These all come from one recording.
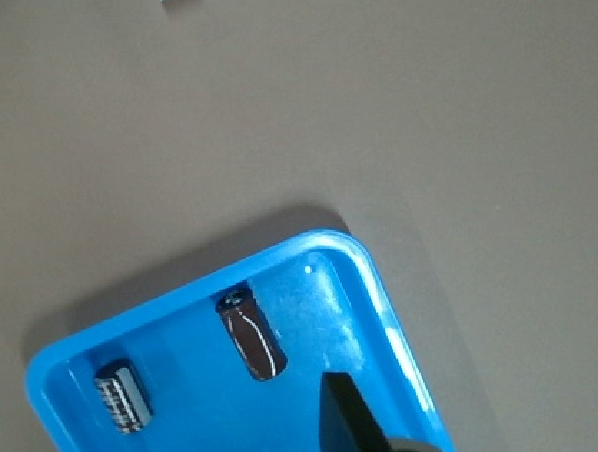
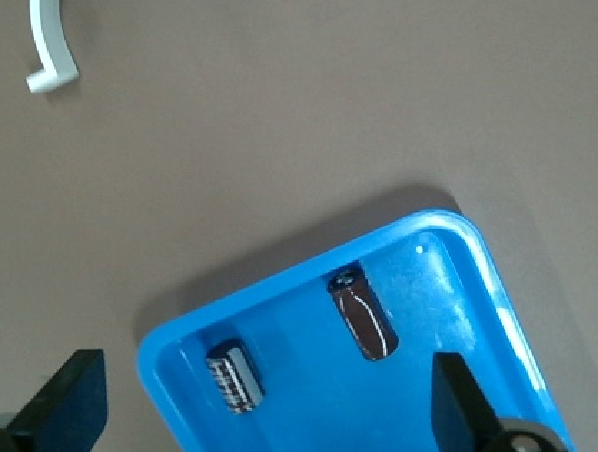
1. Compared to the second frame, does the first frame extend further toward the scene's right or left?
right
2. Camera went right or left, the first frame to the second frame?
left
